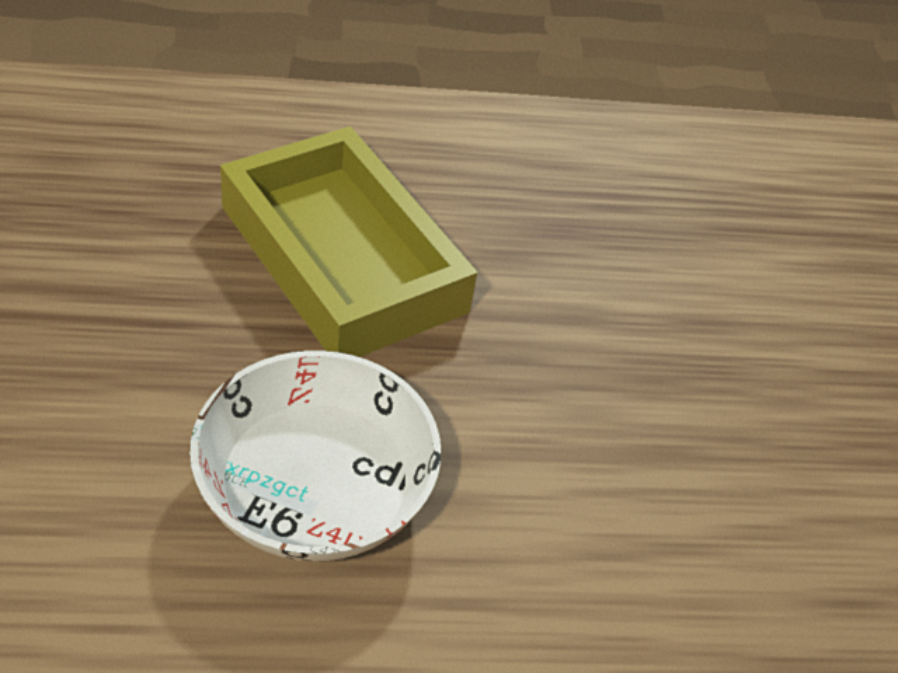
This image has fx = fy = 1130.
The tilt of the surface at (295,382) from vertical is 26°.
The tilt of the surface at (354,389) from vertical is 27°.
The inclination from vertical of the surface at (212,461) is 27°.
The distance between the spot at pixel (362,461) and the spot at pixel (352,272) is 0.08 m.
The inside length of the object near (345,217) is 0.08 m.
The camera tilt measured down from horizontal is 48°.
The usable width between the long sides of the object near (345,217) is 0.04 m.
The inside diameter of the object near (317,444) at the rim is 0.07 m.
